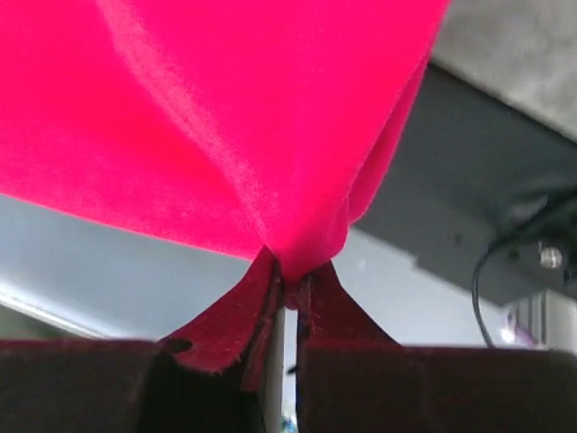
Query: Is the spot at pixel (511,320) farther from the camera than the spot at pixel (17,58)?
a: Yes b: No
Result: a: Yes
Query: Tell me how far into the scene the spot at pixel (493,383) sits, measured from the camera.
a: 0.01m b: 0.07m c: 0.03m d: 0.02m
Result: c: 0.03m
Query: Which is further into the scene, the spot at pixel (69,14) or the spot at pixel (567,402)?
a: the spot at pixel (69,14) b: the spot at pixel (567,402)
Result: a: the spot at pixel (69,14)
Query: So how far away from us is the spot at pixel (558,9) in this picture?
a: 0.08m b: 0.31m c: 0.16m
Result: c: 0.16m
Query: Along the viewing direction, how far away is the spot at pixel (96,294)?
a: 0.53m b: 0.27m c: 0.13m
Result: a: 0.53m
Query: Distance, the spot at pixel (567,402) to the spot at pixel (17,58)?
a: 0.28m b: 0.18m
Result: b: 0.18m
